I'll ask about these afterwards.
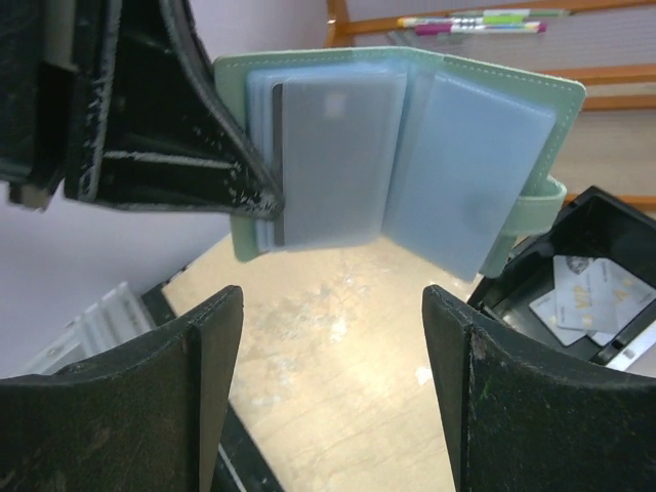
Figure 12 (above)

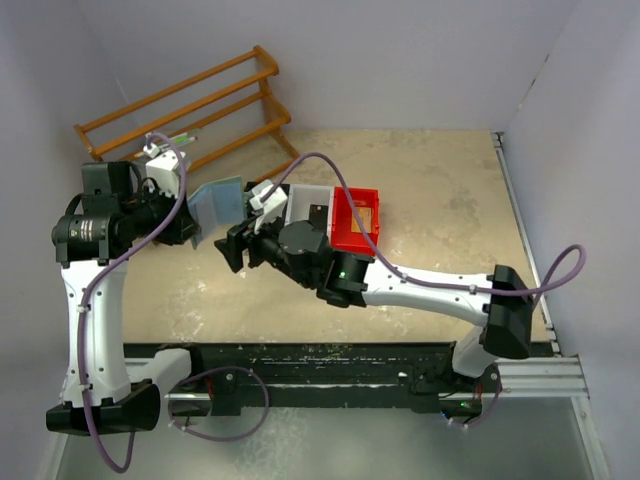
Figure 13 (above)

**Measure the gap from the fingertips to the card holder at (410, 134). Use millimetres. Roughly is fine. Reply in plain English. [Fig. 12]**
Roughly 85 millimetres.

